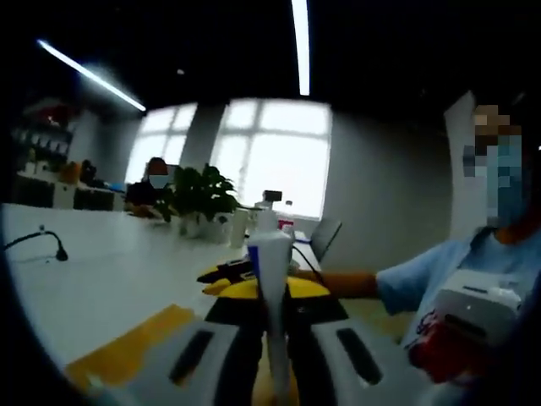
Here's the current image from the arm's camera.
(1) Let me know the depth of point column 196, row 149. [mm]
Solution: 2833 mm
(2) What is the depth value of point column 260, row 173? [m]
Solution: 2.630 m
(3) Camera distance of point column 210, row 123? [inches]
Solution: 111.8 in
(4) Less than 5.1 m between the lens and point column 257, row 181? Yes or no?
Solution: Yes
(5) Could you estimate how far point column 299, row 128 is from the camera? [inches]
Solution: 101.4 in
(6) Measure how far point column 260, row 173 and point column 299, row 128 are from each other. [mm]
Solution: 942 mm
